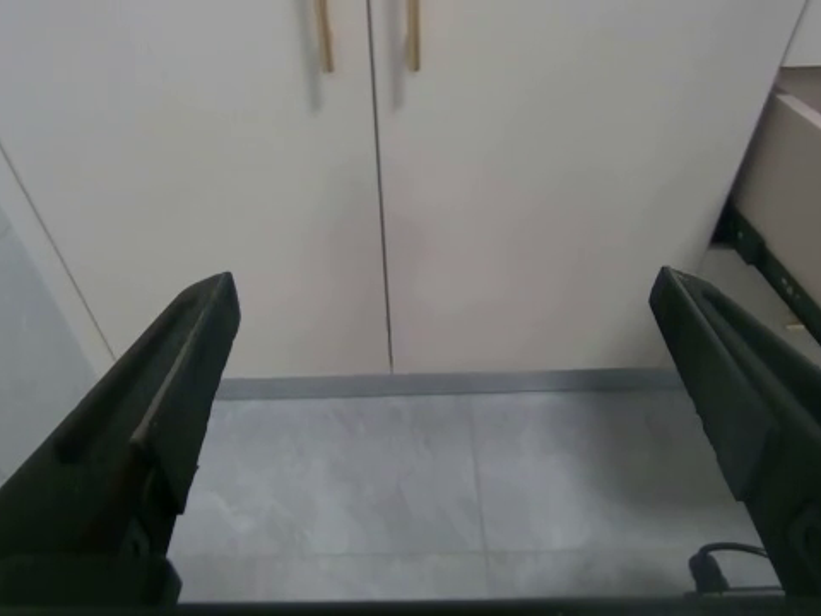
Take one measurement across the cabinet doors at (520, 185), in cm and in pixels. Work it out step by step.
True size: about 39.1 cm
Endpoints: (382, 185), (729, 185)
Size in the image = 729 - 382 = 347 px
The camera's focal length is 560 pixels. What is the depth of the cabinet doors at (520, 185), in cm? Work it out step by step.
Distance from the camera = focal length * true size / size in the image = 560 * 39.1 / 347 = 63.1 cm
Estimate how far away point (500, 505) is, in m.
0.805
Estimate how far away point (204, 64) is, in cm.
52.3
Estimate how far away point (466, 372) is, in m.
0.847
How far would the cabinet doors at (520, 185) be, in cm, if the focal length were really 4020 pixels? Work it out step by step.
Distance from the camera = focal length * true size / size in the image = 4020 * 39.1 / 347 = 453.0 cm
